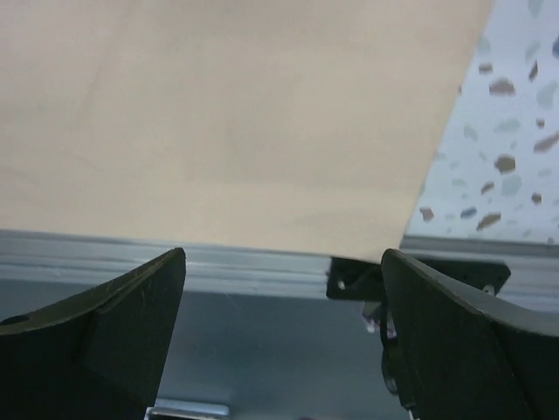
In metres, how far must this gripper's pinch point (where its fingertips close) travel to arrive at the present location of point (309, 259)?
0.237

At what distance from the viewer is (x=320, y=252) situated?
0.373m

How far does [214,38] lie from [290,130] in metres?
0.089

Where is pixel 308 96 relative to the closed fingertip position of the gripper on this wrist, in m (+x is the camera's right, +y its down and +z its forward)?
(0.019, -0.110, 0.117)

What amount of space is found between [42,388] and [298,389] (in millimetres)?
591

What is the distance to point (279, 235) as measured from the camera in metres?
0.359

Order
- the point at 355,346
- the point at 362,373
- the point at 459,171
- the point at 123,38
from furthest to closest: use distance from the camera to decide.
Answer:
the point at 362,373 > the point at 355,346 > the point at 459,171 > the point at 123,38

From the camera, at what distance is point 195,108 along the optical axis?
274 mm

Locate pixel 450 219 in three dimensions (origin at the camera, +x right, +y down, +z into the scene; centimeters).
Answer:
(16.5, 0.4, 34.5)

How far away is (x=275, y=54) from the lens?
247 mm

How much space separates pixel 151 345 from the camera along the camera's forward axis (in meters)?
0.111

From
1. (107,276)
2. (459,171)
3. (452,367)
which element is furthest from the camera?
(107,276)

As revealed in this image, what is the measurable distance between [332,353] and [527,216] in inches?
12.50

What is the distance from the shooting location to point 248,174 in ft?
1.026

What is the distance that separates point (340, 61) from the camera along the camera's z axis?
24.9 centimetres

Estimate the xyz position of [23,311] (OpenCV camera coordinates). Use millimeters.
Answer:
(-358, 130, 462)

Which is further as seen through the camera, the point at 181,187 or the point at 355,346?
the point at 355,346

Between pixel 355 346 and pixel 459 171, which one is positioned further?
pixel 355 346

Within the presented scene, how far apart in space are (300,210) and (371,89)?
129 mm

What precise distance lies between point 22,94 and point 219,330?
35.0cm

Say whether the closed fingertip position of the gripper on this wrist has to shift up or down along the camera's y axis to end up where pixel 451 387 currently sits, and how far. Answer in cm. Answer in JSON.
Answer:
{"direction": "down", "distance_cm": 2.6}

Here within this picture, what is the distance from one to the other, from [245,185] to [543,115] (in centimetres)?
25.5

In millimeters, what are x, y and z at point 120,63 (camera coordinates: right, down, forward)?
(-124, -113, 253)

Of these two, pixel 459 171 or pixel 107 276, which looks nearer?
pixel 459 171

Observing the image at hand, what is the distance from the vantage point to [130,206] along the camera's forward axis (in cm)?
34.0

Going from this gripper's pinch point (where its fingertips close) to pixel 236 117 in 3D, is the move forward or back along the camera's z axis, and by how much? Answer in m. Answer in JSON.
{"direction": "forward", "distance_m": 0.129}

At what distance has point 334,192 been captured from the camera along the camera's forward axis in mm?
324
